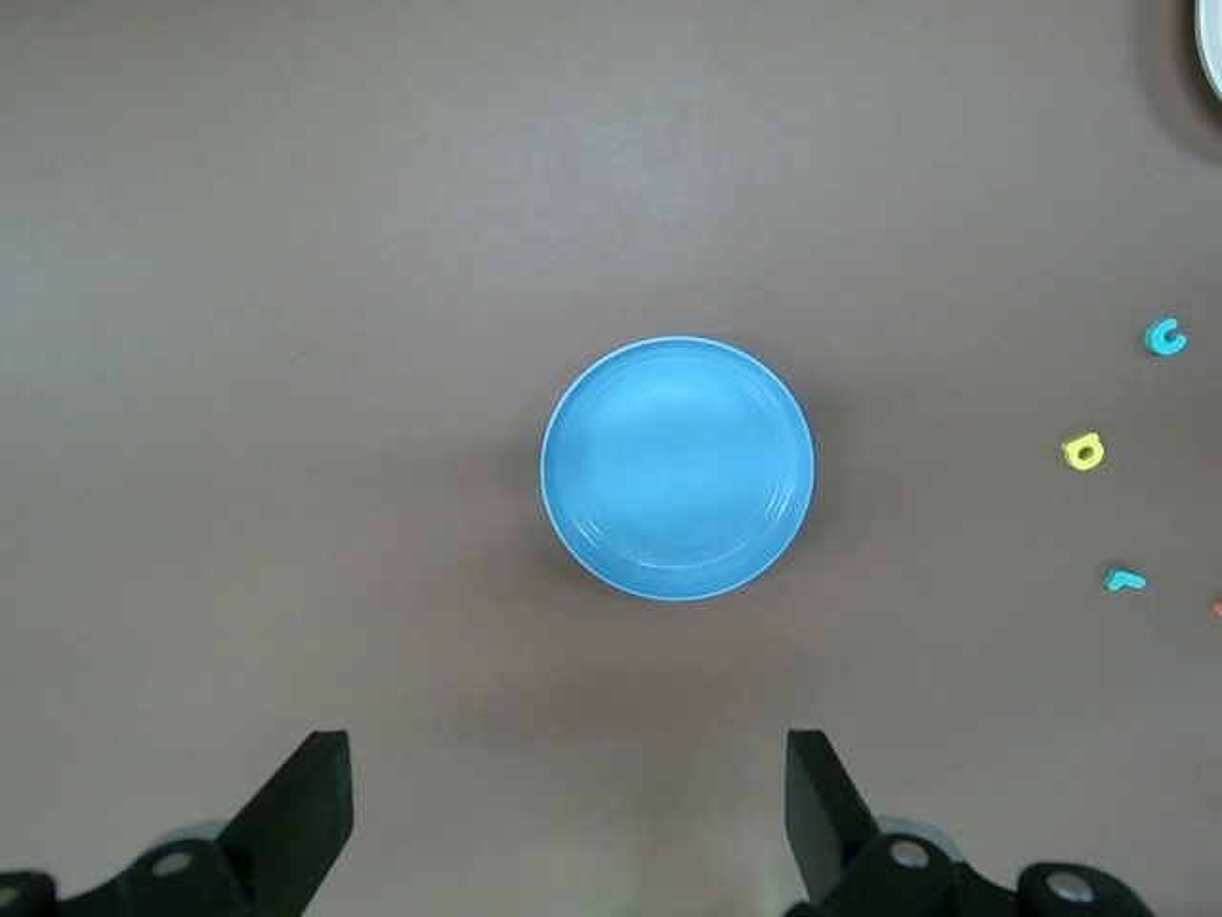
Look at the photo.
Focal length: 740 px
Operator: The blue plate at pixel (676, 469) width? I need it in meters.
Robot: 0.197 meters
